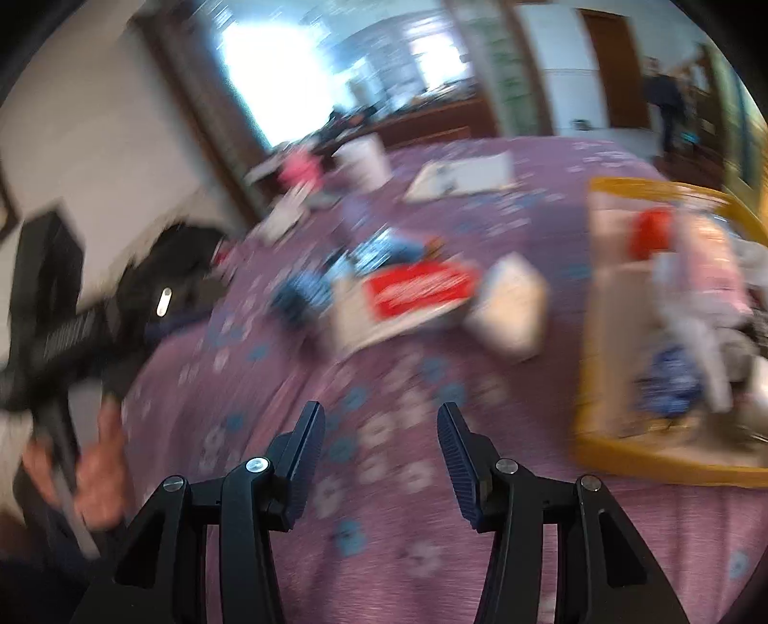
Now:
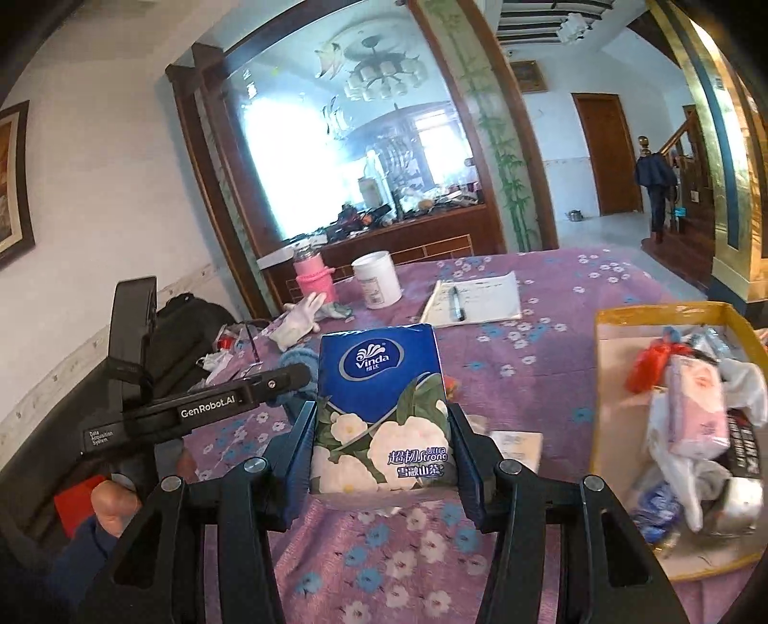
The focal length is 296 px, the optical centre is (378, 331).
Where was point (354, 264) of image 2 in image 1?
[340, 150]
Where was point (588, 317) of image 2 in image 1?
[583, 190]
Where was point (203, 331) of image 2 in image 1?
[200, 255]
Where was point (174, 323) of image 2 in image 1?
[169, 252]
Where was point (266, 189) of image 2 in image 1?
[249, 106]
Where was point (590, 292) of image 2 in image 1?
[586, 171]
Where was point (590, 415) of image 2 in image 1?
[586, 274]
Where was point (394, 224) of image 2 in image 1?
[384, 122]
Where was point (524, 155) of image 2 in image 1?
[519, 54]
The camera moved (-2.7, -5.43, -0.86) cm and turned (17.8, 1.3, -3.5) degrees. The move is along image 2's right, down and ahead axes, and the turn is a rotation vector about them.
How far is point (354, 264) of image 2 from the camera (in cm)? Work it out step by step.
In image 1: (340, 150)
Lens distortion: too large to triangulate
Depth ≈ 62.7 cm
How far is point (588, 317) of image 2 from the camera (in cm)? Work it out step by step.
In image 1: (583, 190)
Lens distortion: too large to triangulate
Depth ≈ 35.9 cm
